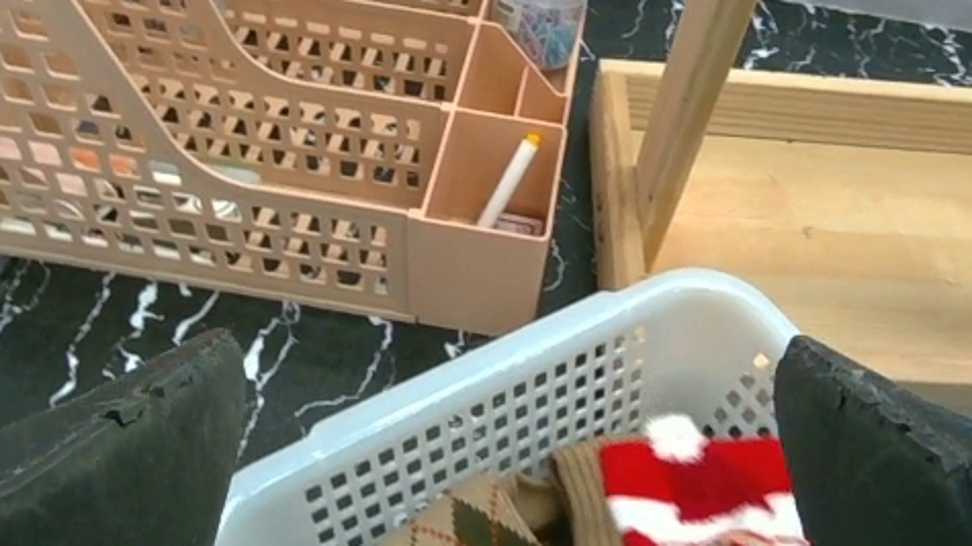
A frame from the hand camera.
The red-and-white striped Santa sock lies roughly 0.160 m from the fingertips.
